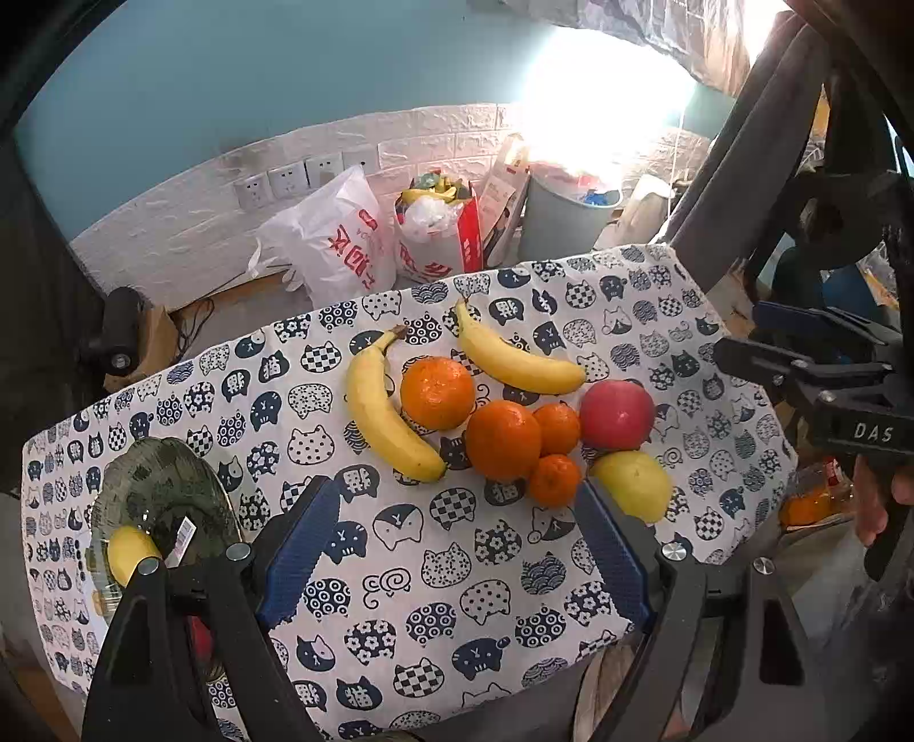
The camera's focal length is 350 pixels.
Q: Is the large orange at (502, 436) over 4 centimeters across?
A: Yes.
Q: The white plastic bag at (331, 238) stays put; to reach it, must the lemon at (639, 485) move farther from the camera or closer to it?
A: farther
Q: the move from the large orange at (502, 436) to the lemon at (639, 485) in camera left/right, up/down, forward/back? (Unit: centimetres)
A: 11.3 to the right; 4.2 down; 1.9 back
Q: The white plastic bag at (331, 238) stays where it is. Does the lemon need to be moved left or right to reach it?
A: left
